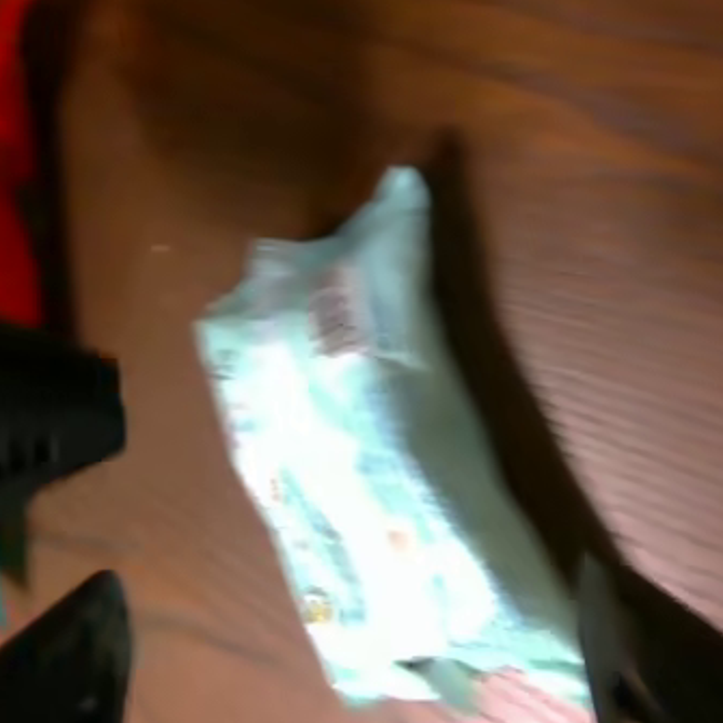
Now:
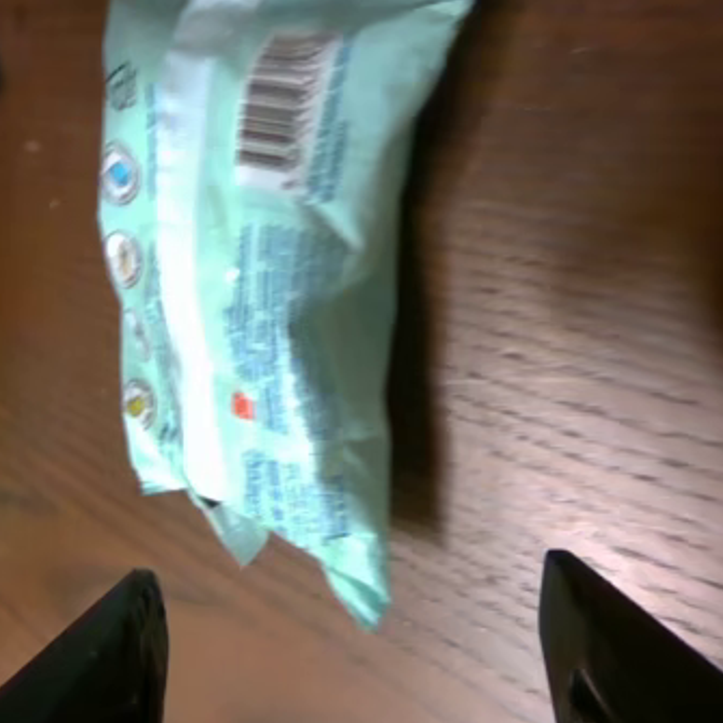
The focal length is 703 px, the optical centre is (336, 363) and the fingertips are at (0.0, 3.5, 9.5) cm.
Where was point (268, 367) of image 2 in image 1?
[407, 493]
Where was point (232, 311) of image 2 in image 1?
[363, 466]
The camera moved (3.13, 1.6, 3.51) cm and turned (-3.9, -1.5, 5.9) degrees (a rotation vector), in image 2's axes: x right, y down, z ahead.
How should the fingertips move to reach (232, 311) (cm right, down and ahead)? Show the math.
Match in image 1: (363, 466)
Lens distortion: small
With the camera's turn undone = (363, 466) rotated by (3.9, 1.5, -5.9) degrees = (389, 413)
Disparity in x = 389 - 232 = 157 px
Pixels from centre = 389 - 336 = 53 px
Depth = (focal length · move right - pixels from centre · move ahead) / disparity = (703 · 3.13 - 53 · 3.51) / 157 = (2200.39 - 186.03) / 157 = 2014.36 / 157 = 12.8 cm
Right of the camera = (x - centre x) · depth / focal length = (232 - 336) · 12.8 / 703 = -1.9 cm
Down from the camera = (y - centre y) · depth / focal length = (311 - 363) · 12.8 / 703 = -0.9 cm
From the fingertips = (right, down, depth) - fingertips = (-1.9, -0.9, 12.8) - (0.0, 3.5, 9.5) = (-1.9, -4.4, 3.3) cm
If I closed now, would that point be between the fingertips? no
